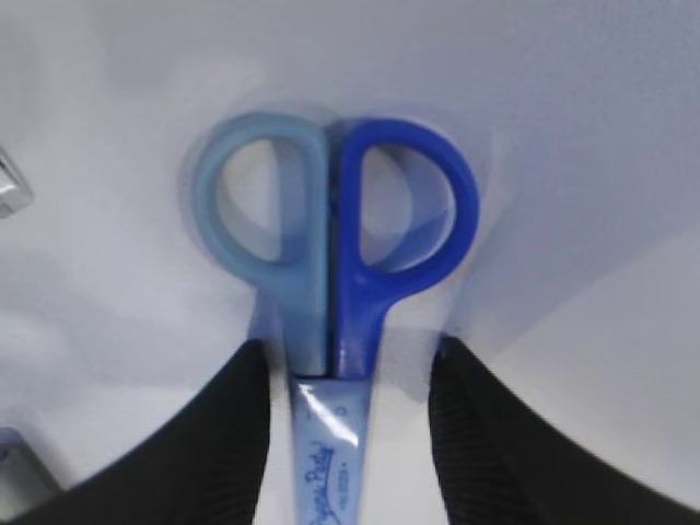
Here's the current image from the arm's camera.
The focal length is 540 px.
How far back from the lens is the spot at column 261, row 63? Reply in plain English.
It's about 9.2 cm away.
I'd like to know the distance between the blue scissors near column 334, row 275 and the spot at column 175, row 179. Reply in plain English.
approx 3.5 cm
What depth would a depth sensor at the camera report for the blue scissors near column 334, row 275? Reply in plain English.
The depth is 10.5 cm.
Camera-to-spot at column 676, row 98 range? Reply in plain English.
Maybe 9.5 cm.
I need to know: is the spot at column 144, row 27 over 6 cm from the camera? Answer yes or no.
Yes
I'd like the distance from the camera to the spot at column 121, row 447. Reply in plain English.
About 13.1 cm from the camera.
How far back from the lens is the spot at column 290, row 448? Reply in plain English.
The depth is 13.2 cm.
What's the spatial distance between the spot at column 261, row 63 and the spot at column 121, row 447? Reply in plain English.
That's roughly 9.8 cm.
